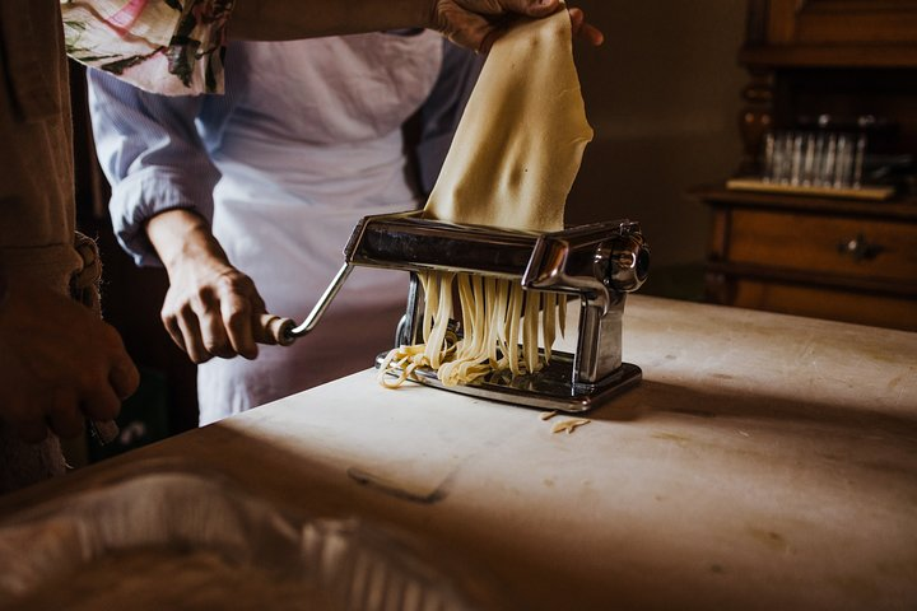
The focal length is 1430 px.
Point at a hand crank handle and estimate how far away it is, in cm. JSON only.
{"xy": [289, 327], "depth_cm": 108.9}
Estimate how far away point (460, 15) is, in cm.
117.6
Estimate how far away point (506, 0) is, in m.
1.124
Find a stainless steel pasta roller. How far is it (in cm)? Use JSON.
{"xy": [529, 265], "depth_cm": 101.2}
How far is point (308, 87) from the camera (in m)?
1.452
